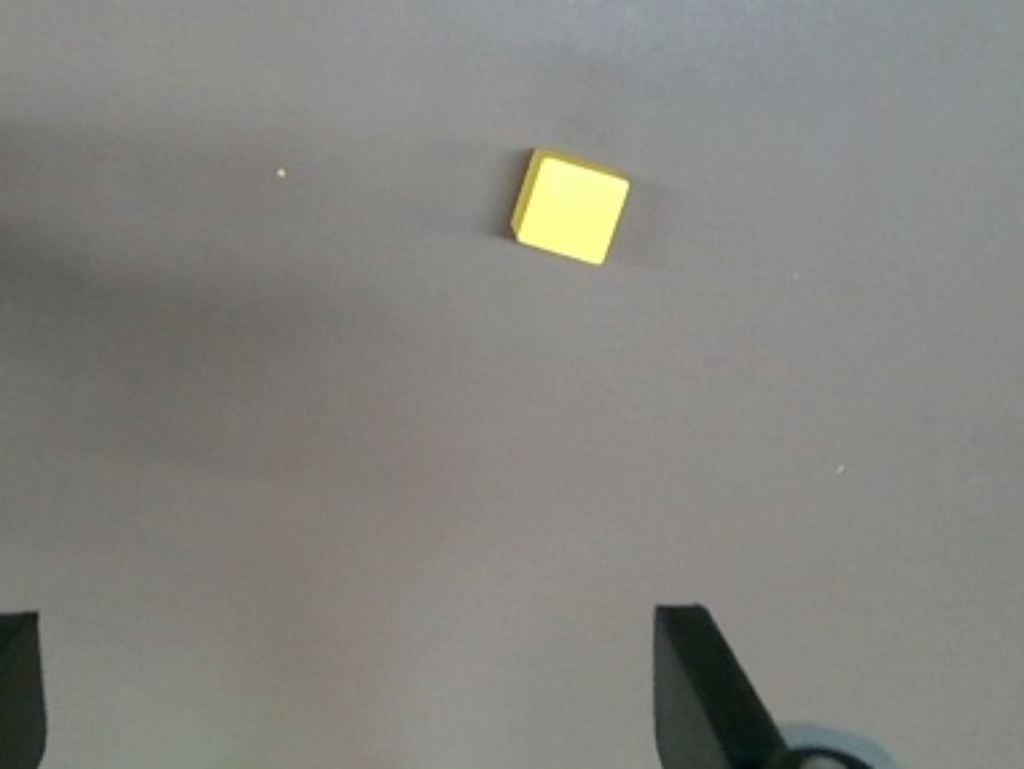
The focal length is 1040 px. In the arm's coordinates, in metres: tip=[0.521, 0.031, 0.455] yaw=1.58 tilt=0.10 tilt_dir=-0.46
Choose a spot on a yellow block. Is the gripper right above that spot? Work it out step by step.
Yellow block: pixel (568, 203)
Spot straight below the gripper: (425, 193)
Error right in the picture ~ 0.078 m
Error up in the picture ~ 0.002 m
Picture right, in the arm's axes = (cos(yaw), sin(yaw)) = (cos(1.58), sin(1.58)) = (-0.009, 1.000)
Picture up, in the arm's axes = (-sin(yaw), cos(yaw)) = (-1.000, -0.009)
Move = error right * picture right + error up * picture up = 0.078 * (-0.009, 1.000) + 0.002 * (-1.000, -0.009) = (-0.003, 0.078) m
Goal = tip + move = (0.521, 0.031) + (-0.003, 0.078) = (0.518, 0.109) m
Distance to move = sqrt((-0.003)**2 + 0.078**2) = 0.078 m
Lined up (within 0.02 m)? 0.078 >= 0.02, so no
